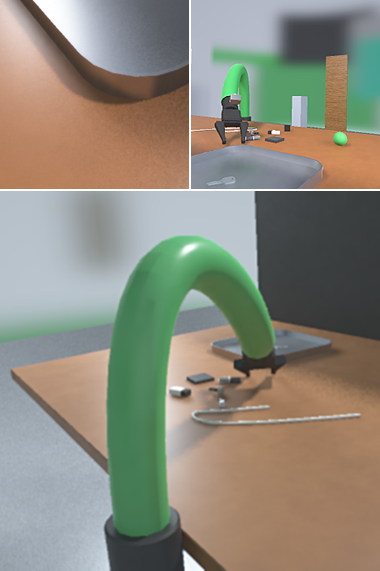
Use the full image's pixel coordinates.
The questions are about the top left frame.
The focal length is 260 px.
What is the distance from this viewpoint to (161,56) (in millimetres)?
193

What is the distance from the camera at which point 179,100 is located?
16.7cm

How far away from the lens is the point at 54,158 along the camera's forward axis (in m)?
0.142

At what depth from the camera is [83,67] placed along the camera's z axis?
17.6cm

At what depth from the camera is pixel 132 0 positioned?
0.814 feet

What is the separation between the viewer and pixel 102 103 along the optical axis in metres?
0.168
